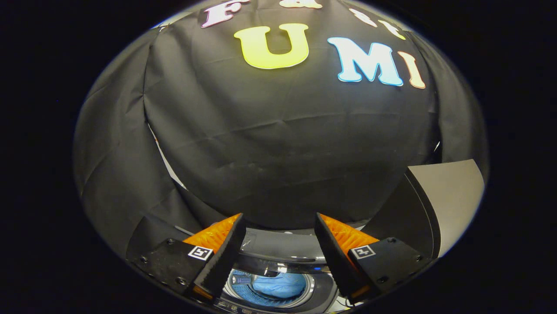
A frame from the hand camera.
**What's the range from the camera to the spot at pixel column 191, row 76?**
0.402 m.

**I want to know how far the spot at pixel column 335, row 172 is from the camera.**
0.756 m.

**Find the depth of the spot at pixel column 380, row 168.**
0.740 m.

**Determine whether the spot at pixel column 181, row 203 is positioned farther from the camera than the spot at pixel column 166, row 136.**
Yes.

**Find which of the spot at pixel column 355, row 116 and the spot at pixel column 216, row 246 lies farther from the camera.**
The spot at pixel column 355, row 116.

